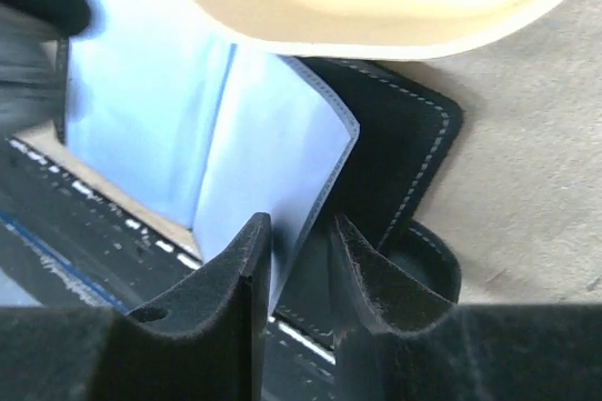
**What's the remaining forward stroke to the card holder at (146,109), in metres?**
Approx. 0.05 m.

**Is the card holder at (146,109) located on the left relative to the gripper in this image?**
yes

